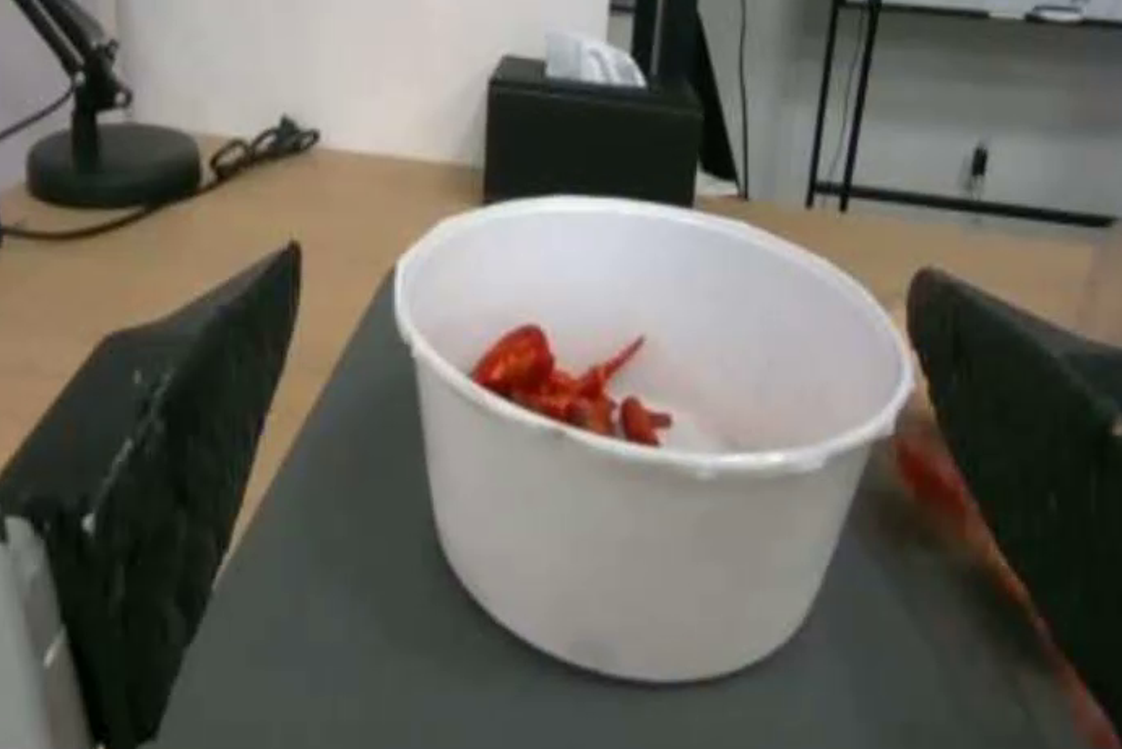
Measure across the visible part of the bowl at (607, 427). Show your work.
Real span ≈ 21.5 cm
Opposite edges: (515, 632), (704, 215)
Apparent span = sqrt((704 - 515)^2 + (632 - 215)^2) = 458 px
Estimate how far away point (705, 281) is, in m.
0.44
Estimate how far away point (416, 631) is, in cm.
31.9
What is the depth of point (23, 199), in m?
0.66
